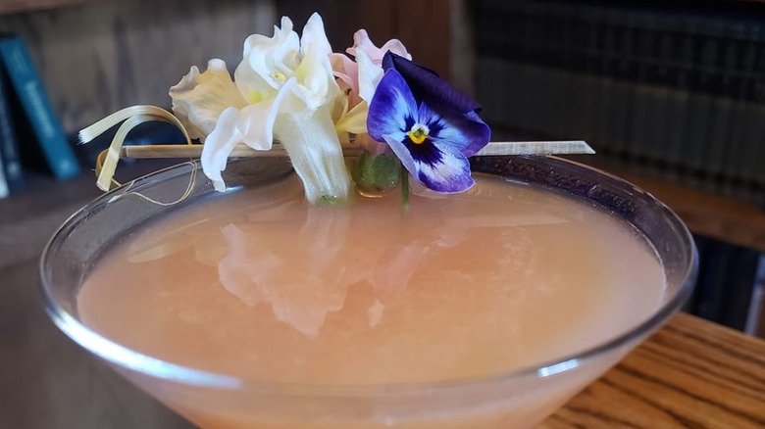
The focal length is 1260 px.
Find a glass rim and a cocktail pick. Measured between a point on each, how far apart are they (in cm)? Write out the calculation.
Glass rim: pixel (342, 391), depth: about 18.6 cm
Cocktail pick: pixel (244, 152), depth: about 24.3 cm
Gap across the image: about 4.3 cm
Depth gap = 24.3 - 18.6 = 5.7 cm
Total distance = sqrt(gap across the image^2 + depth gap^2) = sqrt(4.3^2 + 5.7^2) = 7.1 cm
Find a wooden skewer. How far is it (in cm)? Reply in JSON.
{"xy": [351, 152], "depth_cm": 25.2}
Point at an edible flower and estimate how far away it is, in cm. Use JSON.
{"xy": [272, 108], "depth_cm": 22.4}
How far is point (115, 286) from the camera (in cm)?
23.8
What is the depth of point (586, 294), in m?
0.230
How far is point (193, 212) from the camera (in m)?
0.270
